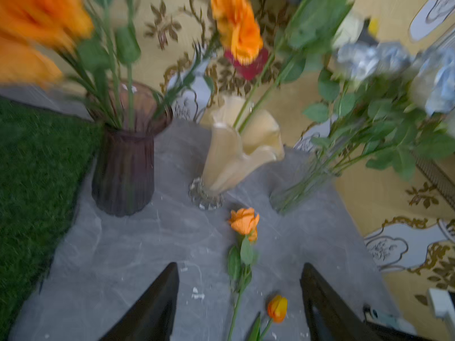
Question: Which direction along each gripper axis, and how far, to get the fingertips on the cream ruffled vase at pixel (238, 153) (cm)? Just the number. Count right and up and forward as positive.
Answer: (0.3, -2.4, 19.8)

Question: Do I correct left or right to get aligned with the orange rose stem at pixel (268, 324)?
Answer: right

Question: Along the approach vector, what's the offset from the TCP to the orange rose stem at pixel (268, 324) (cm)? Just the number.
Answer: 13.2

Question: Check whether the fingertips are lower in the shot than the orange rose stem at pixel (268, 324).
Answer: no

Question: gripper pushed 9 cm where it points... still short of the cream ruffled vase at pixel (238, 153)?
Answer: yes

